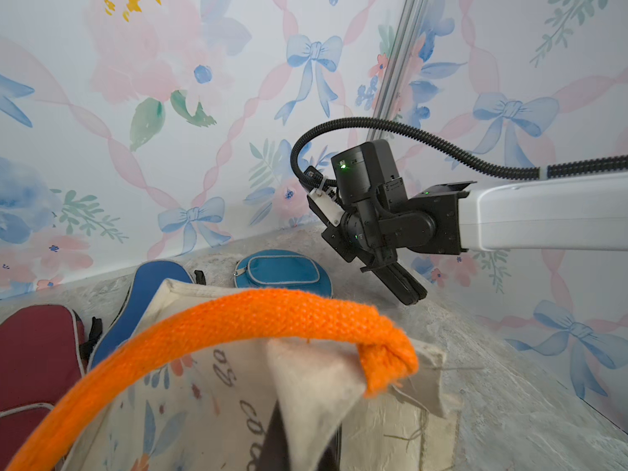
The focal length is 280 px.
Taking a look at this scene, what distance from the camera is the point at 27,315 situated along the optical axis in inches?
14.55

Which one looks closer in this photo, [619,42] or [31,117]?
[31,117]

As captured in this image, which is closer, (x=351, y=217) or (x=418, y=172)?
(x=351, y=217)

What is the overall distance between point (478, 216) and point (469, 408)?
0.335m

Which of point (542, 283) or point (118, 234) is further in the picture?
point (542, 283)

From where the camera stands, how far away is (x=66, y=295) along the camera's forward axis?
44.8 cm

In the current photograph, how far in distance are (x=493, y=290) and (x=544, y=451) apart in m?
0.304

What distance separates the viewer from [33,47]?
0.336 meters

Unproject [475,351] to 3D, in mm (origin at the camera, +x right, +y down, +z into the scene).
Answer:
(307, 208, 555)

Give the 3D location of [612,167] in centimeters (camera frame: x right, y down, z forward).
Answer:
(24.4, -5.2, 24.8)

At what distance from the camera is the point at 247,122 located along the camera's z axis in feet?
1.862

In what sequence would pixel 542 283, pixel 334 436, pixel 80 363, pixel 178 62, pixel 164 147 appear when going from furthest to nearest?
pixel 542 283 → pixel 164 147 → pixel 178 62 → pixel 80 363 → pixel 334 436

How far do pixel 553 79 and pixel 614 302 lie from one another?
376 mm

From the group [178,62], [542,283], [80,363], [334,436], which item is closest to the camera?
[334,436]

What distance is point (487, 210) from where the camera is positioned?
0.916ft

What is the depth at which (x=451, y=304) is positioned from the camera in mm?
651

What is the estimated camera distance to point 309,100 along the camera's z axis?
63.6cm

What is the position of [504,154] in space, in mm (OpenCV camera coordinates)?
(383, -154, 598)

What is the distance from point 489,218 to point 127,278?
0.574 metres

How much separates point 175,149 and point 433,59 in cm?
59.7

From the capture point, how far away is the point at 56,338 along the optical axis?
1.174ft

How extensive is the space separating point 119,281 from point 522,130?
80.7cm

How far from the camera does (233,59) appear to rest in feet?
1.620
